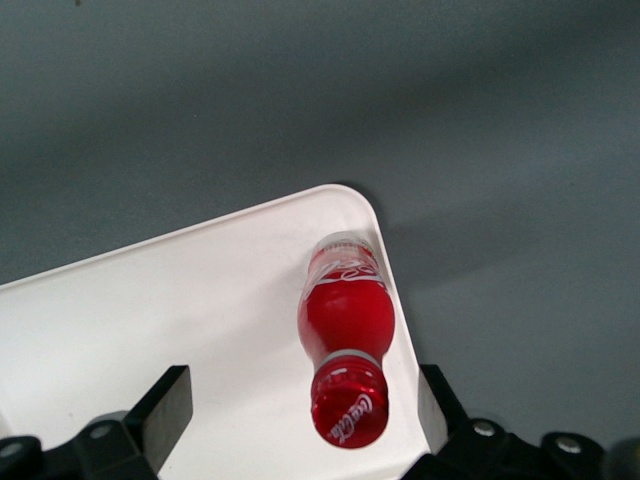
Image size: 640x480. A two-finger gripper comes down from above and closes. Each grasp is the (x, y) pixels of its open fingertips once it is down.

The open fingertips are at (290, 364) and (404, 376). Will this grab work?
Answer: Yes

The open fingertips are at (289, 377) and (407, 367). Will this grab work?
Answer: Yes

